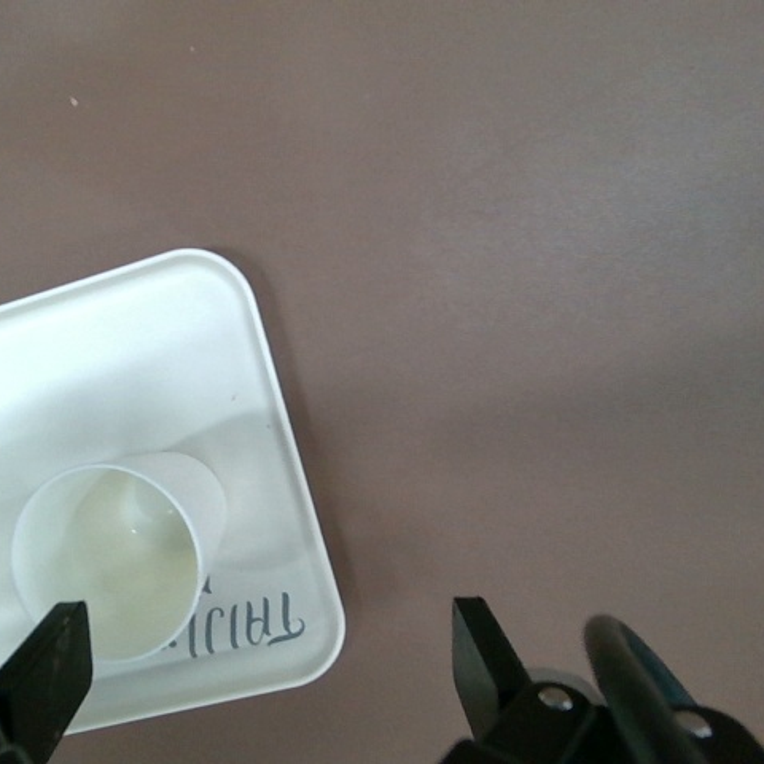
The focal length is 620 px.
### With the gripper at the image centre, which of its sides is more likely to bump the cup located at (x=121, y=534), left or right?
Left

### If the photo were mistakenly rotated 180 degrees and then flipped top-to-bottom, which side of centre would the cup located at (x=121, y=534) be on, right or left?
Right

